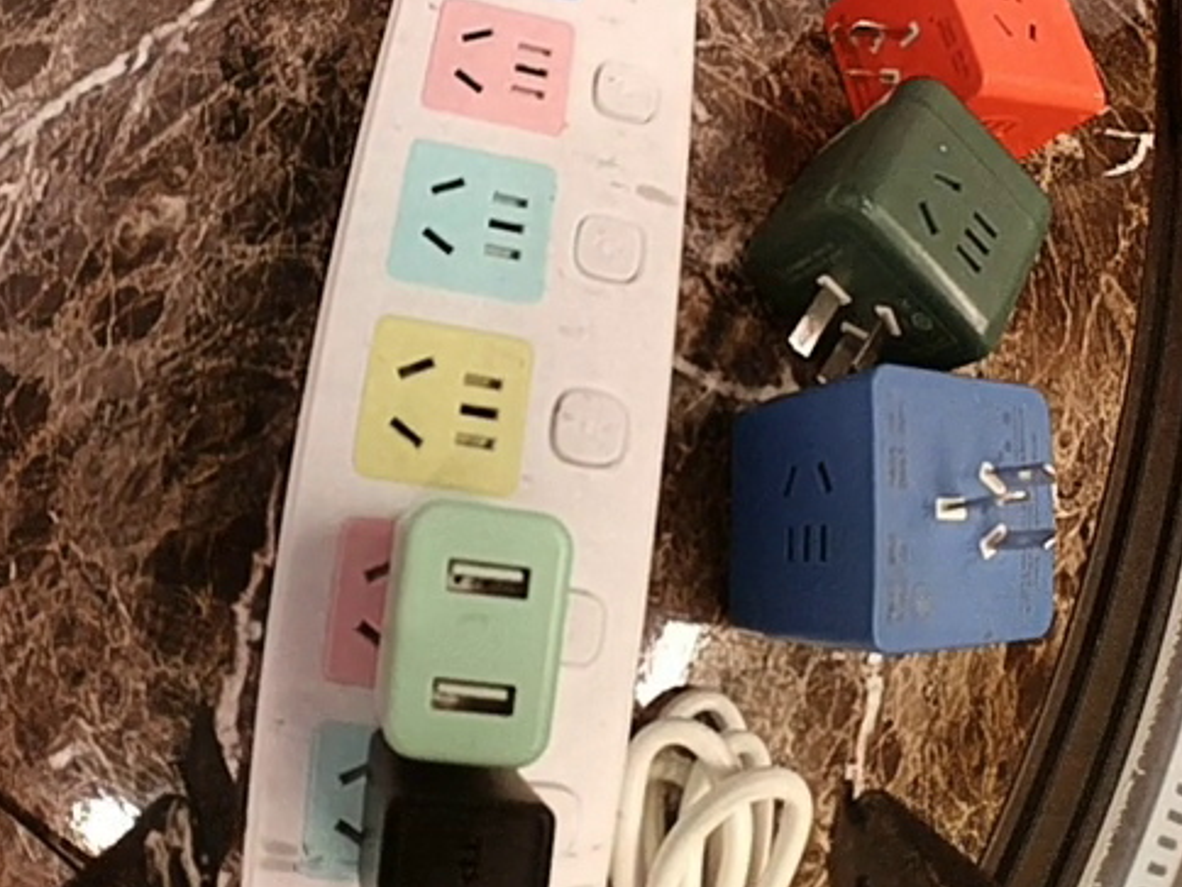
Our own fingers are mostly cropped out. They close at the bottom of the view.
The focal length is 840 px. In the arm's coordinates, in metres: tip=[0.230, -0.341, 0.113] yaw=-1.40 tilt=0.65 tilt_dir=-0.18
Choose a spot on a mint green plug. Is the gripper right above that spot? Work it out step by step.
Mint green plug: pixel (479, 573)
Spot straight below the gripper: (510, 807)
Gap right in the picture ≈ -0.003 m
Gap up in the picture ≈ 0.035 m
Picture right, in the arm's axes = (cos(yaw), sin(yaw)) = (cos(-1.40), sin(-1.40)) = (0.170, -0.985)
Picture up, in the arm's axes = (-sin(yaw), cos(yaw)) = (0.985, 0.170)
Move = gap right × picture right + gap up × picture up = -0.003 × (0.170, -0.985) + 0.035 × (0.985, 0.170) = (0.034, 0.009) m
New position = tip + move = (0.230, -0.341) + (0.034, 0.009) = (0.264, -0.332) m
Distance to move = √(0.034² + 0.009²) = 0.035 m
Lined up (within 0.02 m)? 0.035 ≥ 0.02, so no
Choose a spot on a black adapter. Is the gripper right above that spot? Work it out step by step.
Black adapter: pixel (457, 836)
Spot straight below the gripper: (510, 807)
Gap right in the picture ≈ -0.008 m
Gap up in the picture ≈ -0.004 m
Picture right, in the arm's axes = (cos(yaw), sin(yaw)) = (cos(-1.40), sin(-1.40)) = (0.170, -0.985)
Picture up, in the arm's axes = (-sin(yaw), cos(yaw)) = (0.985, 0.170)
Move = gap right × picture right + gap up × picture up = -0.008 × (0.170, -0.985) + (-0.004) × (0.985, 0.170) = (-0.005, 0.007) m
New position = tip + move = (0.230, -0.341) + (-0.005, 0.007) = (0.225, -0.334) m
Distance to move = √((-0.005)² + 0.007²) = 0.009 m
Lined up (within 0.02 m)? 0.009 < 0.02, so yes
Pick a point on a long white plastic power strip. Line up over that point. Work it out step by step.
Long white plastic power strip: pixel (538, 37)
Spot straight below the gripper: (510, 807)
Gap right in the picture ≈ 0.020 m
Gap up in the picture ≈ 0.160 m
Picture right, in the arm's axes = (cos(yaw), sin(yaw)) = (cos(-1.40), sin(-1.40)) = (0.170, -0.985)
Picture up, in the arm's axes = (-sin(yaw), cos(yaw)) = (0.985, 0.170)
Move = gap right × picture right + gap up × picture up = 0.020 × (0.170, -0.985) + 0.160 × (0.985, 0.170) = (0.161, 0.008) m
New position = tip + move = (0.230, -0.341) + (0.161, 0.008) = (0.391, -0.333) m
Distance to move = √(0.161² + 0.008²) = 0.161 m
Lined up before the move (within 0.02 m)? 0.161 ≥ 0.02, so no
